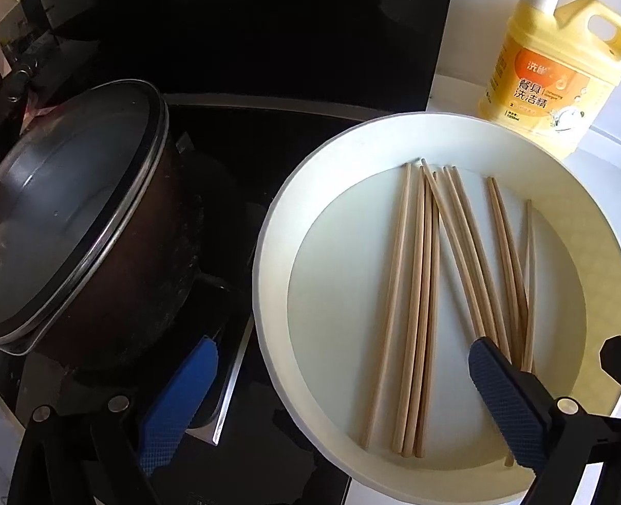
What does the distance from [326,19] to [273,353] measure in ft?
0.976

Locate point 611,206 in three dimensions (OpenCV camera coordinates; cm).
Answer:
(38.5, -5.9, 26.4)

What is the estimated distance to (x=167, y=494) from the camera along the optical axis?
18.5 cm

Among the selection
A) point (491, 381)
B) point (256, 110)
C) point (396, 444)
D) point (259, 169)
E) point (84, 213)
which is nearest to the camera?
point (491, 381)

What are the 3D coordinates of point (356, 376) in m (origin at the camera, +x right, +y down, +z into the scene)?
(0.030, 0.083, 0.198)

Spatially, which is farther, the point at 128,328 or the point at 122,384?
the point at 122,384

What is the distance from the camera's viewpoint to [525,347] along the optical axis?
7.42 inches

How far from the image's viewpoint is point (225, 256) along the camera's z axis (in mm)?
219

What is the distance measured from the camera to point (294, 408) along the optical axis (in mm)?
142

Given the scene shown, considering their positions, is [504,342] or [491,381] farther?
[504,342]

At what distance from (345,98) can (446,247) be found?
21.2 centimetres

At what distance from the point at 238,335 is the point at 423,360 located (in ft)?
0.452

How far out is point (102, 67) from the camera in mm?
367

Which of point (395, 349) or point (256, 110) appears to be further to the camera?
point (256, 110)

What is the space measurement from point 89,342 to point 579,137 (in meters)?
0.483

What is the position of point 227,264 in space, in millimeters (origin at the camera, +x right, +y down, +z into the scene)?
(-58, 8, 215)

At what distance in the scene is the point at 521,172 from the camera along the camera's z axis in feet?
0.774

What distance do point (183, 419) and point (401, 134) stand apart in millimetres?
247

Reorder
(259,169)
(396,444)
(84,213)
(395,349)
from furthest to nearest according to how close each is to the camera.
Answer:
(259,169)
(84,213)
(395,349)
(396,444)

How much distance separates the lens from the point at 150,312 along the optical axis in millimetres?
160

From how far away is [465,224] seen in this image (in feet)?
0.778

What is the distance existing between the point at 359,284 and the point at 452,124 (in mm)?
157

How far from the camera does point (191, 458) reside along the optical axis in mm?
201
